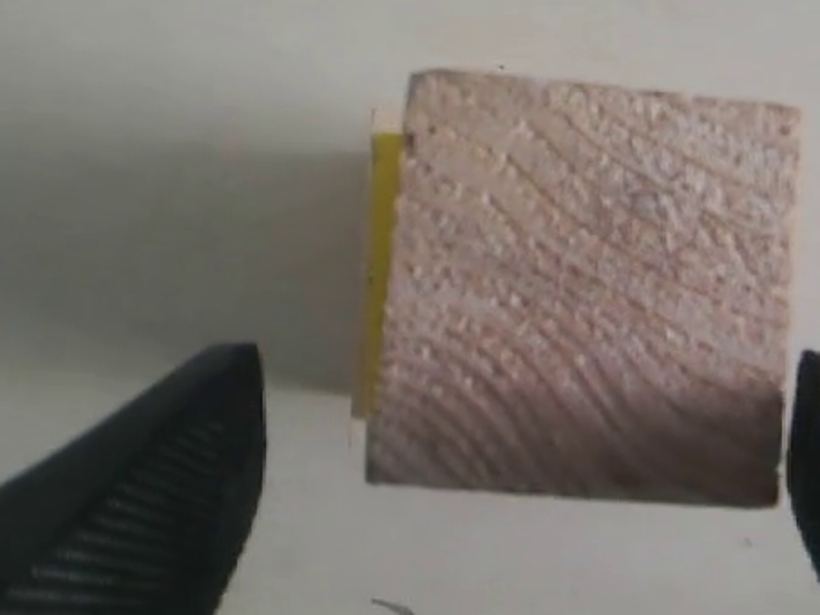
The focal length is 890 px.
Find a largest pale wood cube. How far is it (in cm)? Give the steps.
Pixel: (587, 324)
Edges: (570, 495), (602, 87)
Size in pixels = √((602 - 570)² + (495 - 87)²) = 409 px
Real size ≈ 4.8 cm
Distance = focal length × real size / size in pixels = 890 × 4.8 / 409 = 10.4 cm
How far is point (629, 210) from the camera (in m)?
0.11
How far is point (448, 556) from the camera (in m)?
0.28
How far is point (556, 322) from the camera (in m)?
0.11
